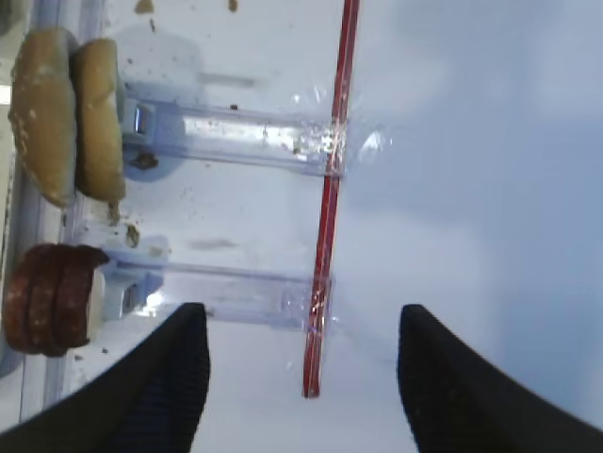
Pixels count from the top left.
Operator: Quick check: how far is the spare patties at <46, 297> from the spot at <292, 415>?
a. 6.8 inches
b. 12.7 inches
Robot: a
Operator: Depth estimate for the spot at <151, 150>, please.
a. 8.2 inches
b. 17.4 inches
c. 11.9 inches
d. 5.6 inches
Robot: c
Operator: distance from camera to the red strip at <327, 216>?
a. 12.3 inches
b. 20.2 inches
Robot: a
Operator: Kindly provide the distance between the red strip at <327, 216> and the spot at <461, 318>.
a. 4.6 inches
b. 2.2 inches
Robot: a
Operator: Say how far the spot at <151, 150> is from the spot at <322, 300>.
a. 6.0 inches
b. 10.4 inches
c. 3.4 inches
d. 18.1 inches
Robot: a
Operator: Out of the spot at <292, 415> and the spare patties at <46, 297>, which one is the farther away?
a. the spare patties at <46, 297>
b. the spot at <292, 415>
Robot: b
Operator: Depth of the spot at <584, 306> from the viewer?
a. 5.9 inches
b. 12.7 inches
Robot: b
